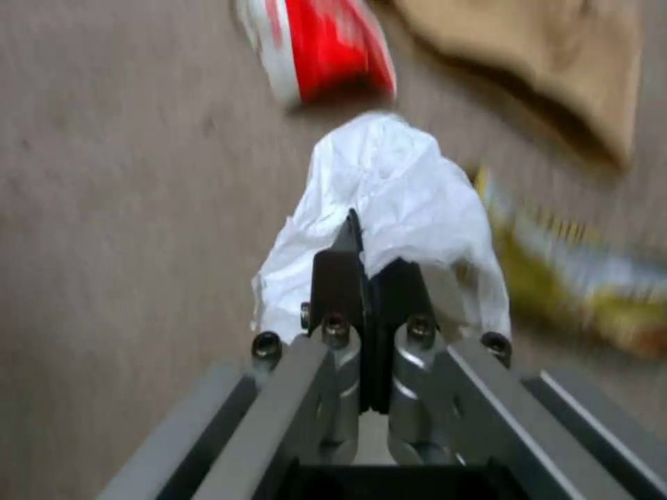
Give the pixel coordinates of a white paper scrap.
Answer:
(389, 188)

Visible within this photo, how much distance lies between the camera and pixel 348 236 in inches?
5.18

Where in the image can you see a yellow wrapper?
[577,278]

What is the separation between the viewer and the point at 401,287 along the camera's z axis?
11.0 cm

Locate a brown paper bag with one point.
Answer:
(549,63)
